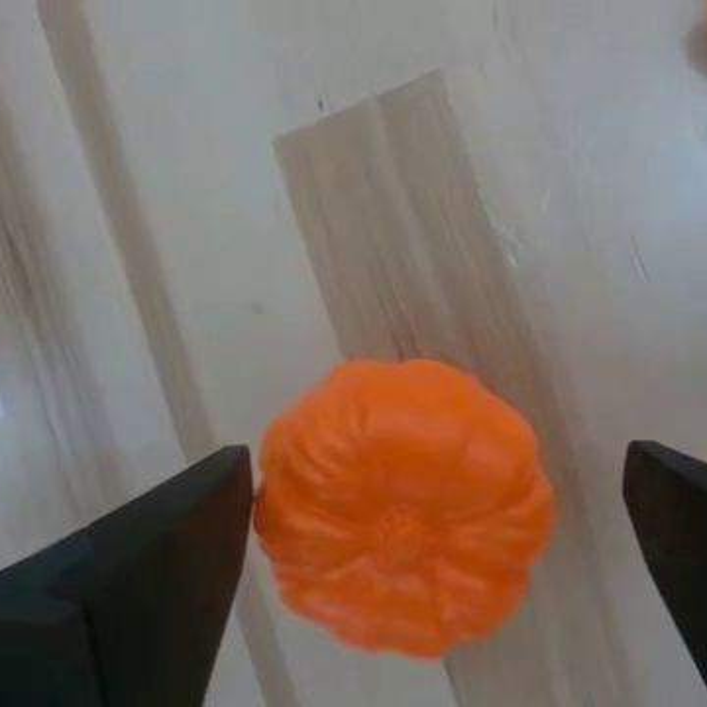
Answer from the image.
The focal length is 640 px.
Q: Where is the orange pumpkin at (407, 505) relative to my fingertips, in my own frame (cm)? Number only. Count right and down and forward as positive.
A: [-0.6, 0.0, -1.1]
